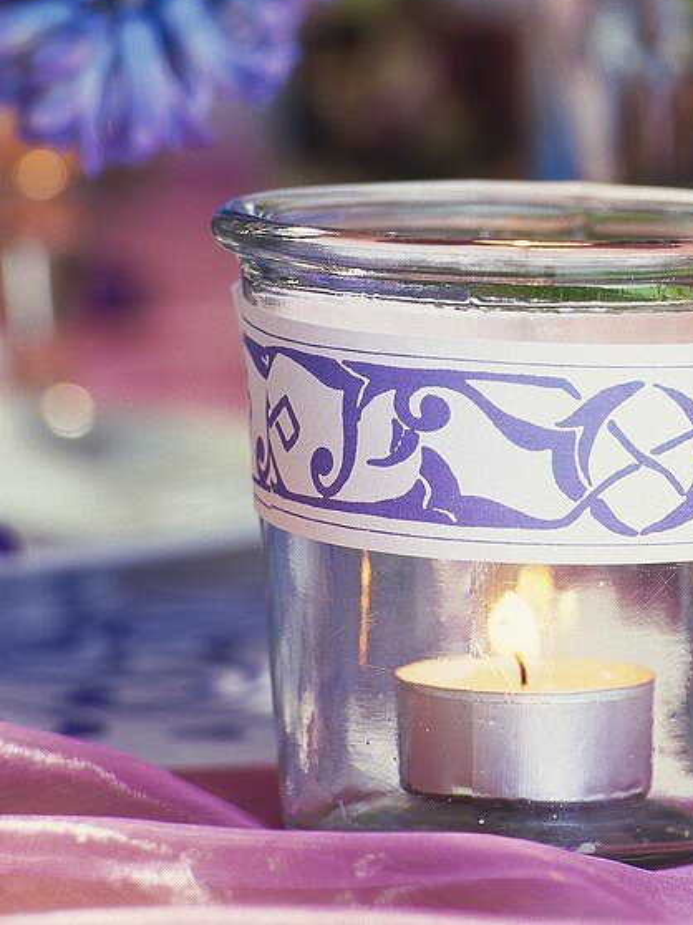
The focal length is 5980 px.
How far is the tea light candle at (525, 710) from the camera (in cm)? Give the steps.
Opposite edges: (395, 698), (654, 698)
True span: about 3.9 cm
Apparent span = 654 - 395 = 259 px
Distance = focal length * true span / apparent span = 5980 * 3.9 / 259 = 90.0 cm
